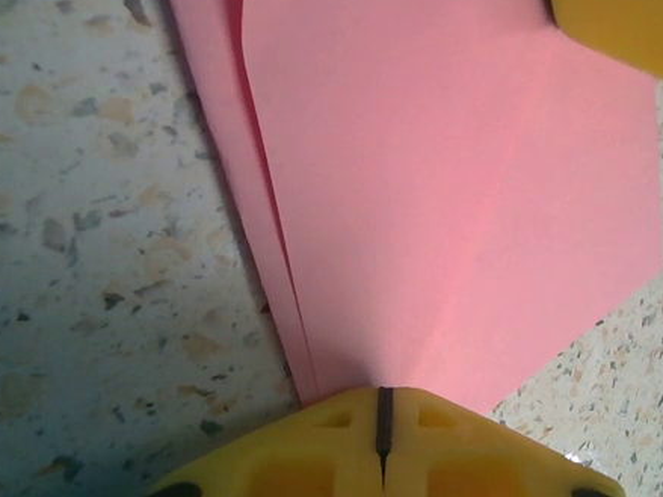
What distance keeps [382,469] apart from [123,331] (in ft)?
0.11

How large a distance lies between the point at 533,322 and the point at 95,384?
0.264 ft

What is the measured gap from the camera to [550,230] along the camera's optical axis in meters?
0.11

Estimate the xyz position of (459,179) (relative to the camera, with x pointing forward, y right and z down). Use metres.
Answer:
(0.096, 0.021, -0.012)

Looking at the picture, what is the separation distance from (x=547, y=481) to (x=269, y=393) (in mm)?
39

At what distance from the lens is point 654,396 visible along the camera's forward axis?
0.15m

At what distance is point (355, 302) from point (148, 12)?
0.160 feet

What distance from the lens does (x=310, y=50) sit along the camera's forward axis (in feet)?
0.25

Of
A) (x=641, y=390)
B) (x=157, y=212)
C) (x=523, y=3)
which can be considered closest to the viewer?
(x=157, y=212)

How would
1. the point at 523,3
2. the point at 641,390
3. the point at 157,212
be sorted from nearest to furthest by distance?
1. the point at 157,212
2. the point at 523,3
3. the point at 641,390

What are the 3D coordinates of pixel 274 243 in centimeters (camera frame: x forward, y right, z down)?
(8.0, -0.8, -0.1)

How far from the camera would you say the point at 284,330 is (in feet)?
0.28

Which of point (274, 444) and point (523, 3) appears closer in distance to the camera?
point (274, 444)

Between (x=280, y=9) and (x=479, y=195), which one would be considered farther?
(x=479, y=195)

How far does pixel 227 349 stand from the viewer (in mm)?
80

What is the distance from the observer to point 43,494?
0.236 feet

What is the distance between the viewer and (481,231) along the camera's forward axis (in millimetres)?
101

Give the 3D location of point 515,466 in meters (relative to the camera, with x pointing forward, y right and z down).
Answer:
(0.068, 0.021, 0.025)

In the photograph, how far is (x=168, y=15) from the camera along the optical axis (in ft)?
0.22

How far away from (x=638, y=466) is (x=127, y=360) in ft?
0.46

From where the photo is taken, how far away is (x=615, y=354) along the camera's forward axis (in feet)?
0.45

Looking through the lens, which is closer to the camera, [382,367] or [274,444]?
[274,444]
